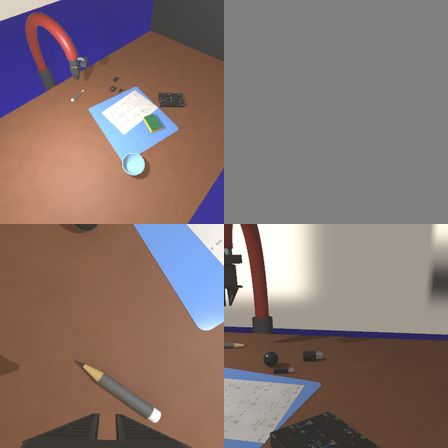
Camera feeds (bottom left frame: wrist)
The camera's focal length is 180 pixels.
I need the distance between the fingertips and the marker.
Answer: 12.0 cm
